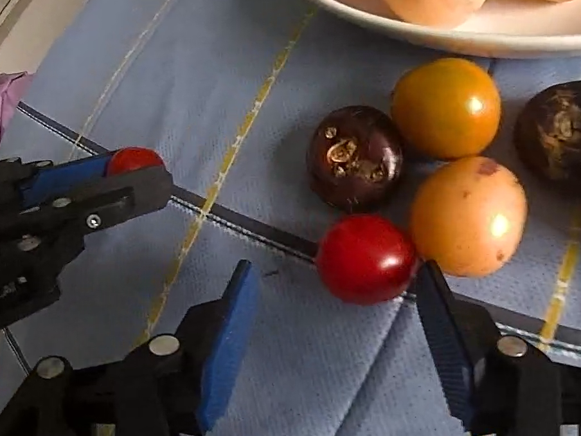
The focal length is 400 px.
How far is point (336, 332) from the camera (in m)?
0.139
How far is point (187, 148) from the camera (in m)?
0.205
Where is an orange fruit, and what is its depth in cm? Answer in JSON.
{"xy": [446, 108], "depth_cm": 12.5}
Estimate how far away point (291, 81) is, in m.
0.197
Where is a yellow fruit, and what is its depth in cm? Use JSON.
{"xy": [468, 217], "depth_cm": 11.3}
